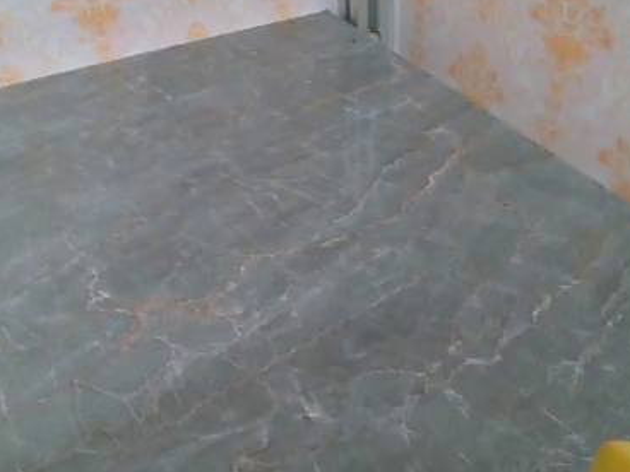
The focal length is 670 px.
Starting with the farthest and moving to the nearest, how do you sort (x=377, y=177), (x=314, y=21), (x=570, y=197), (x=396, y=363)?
(x=314, y=21) > (x=377, y=177) > (x=570, y=197) > (x=396, y=363)

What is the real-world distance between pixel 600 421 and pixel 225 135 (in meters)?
0.231

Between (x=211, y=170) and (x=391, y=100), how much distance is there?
116 mm

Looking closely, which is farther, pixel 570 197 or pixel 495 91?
pixel 495 91

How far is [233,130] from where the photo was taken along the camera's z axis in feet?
1.206

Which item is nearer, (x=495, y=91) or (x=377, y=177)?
(x=377, y=177)

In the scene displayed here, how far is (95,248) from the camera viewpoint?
288 millimetres

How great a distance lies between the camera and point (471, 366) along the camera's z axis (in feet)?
0.753

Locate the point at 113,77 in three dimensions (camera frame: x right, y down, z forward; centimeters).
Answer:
(-13.5, -10.6, 43.6)

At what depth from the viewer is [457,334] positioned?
24.1cm

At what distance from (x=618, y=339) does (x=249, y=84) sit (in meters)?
0.262

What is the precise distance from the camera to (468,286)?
0.260 meters

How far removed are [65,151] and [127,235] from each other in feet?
0.314

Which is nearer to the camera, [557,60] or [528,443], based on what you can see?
[528,443]

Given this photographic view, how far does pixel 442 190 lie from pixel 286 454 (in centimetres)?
15.3

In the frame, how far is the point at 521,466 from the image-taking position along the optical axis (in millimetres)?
199

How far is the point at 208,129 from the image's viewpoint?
1.216 feet

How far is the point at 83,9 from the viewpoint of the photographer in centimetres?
45.8

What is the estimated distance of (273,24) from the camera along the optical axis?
493 mm

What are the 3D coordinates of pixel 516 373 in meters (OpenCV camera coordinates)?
(0.065, 0.045, 0.226)

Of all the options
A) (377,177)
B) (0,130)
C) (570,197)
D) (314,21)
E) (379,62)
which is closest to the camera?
(570,197)

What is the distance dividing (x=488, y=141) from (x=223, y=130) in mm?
140

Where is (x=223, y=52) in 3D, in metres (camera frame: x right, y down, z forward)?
(-0.064, -0.127, 0.457)
